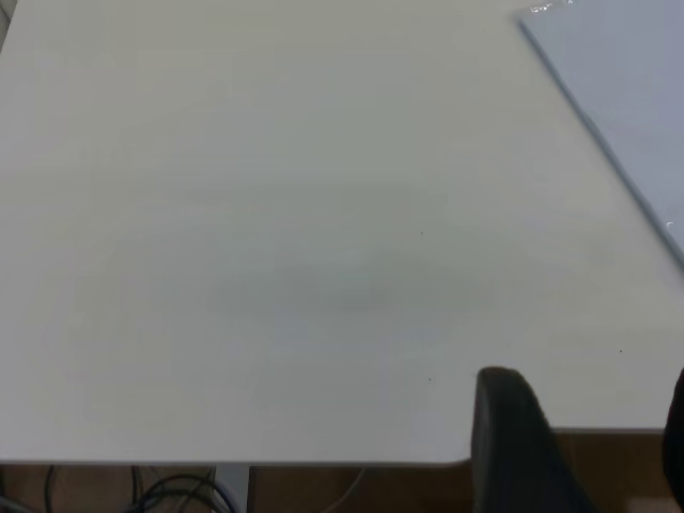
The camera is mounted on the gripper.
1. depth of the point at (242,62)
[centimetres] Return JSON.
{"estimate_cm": 59.6}
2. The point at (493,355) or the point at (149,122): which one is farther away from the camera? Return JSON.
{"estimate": "point at (149,122)"}
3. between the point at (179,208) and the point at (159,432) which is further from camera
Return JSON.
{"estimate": "point at (179,208)"}
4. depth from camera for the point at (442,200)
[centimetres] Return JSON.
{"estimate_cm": 53.3}
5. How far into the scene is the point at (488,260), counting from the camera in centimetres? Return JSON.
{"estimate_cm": 50.8}
